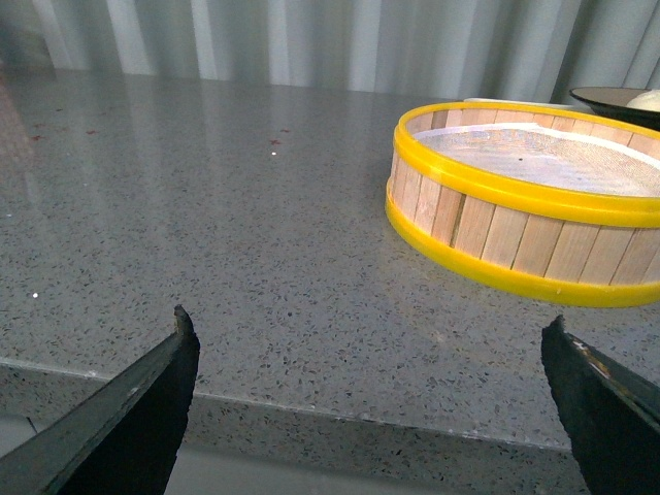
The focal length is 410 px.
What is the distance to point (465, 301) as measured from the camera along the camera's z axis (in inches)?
9.24

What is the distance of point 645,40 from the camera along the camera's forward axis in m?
0.66

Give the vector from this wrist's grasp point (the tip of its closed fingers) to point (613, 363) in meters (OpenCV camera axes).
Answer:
(0.049, 0.001, -0.019)

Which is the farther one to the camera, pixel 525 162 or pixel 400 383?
pixel 525 162

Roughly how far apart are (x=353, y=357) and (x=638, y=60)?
78.9 centimetres

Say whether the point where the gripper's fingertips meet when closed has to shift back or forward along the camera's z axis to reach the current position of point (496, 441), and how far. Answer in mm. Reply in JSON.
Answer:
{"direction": "forward", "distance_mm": 60}

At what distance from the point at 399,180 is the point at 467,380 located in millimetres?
151

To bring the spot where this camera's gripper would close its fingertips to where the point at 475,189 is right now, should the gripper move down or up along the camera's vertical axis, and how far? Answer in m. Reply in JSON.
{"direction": "up", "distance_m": 0.057}

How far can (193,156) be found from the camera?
42.4 centimetres

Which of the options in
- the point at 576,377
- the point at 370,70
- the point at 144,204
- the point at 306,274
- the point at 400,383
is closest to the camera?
the point at 576,377

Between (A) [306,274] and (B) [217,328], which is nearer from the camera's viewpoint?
(B) [217,328]

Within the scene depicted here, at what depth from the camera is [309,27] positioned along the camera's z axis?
2.364 feet

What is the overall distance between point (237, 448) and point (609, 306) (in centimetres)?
21.7

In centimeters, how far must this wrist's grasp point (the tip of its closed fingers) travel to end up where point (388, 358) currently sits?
9.9

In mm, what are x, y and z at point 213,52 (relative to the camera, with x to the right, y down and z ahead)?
(-209, -364, 739)

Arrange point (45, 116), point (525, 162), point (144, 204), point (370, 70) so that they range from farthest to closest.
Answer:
point (370, 70), point (45, 116), point (525, 162), point (144, 204)

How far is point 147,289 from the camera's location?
0.759 feet

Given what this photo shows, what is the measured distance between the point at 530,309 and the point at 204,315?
0.18 meters

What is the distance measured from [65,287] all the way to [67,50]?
2.541 feet

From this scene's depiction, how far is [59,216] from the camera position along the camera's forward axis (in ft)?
0.99

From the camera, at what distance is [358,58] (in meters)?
0.73

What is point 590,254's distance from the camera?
0.22 m

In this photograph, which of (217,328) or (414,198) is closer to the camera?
(217,328)

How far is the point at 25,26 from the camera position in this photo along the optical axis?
0.79 metres

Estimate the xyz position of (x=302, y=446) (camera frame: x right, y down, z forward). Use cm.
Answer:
(-1.2, 8.4, 18.0)

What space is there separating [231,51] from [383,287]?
0.68 m

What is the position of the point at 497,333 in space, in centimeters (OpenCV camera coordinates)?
(8.7, 4.2, 21.3)
